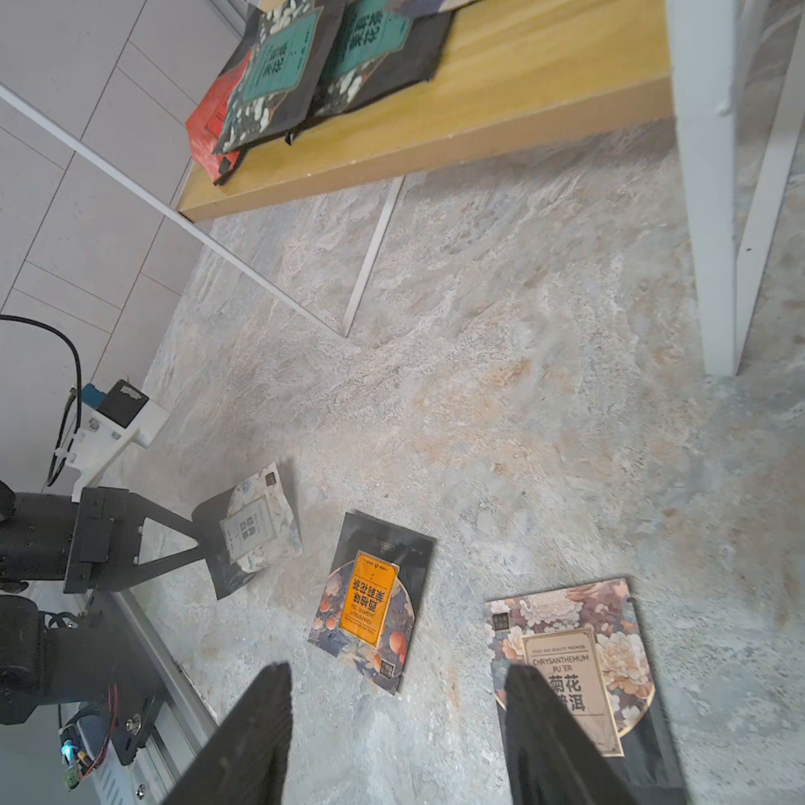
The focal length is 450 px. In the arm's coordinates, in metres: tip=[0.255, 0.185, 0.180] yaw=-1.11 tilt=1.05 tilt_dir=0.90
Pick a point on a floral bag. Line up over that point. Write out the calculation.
Floral bag: at (575, 670)
Where the gripper would land: (601, 669)
Offset right in the image ≈ -0.013 m
Offset up in the image ≈ 0.000 m
Image right, in the arm's axes = (cos(yaw), sin(yaw)) = (cos(-1.11), sin(-1.11)) = (0.445, -0.896)
Image up, in the arm's axes = (-sin(yaw), cos(yaw)) = (0.896, 0.445)
Move = offset right × image right + offset up × image up = -0.013 × (0.445, -0.896) + 0.000 × (0.896, 0.445) = (-0.006, 0.012) m
Goal = tip + move = (0.255, 0.185) + (-0.006, 0.012) = (0.249, 0.197) m
Distance to move = √((-0.006)² + 0.012²) = 0.013 m
Lined up before moving (within 0.02 m)? 0.013 < 0.02, so yes
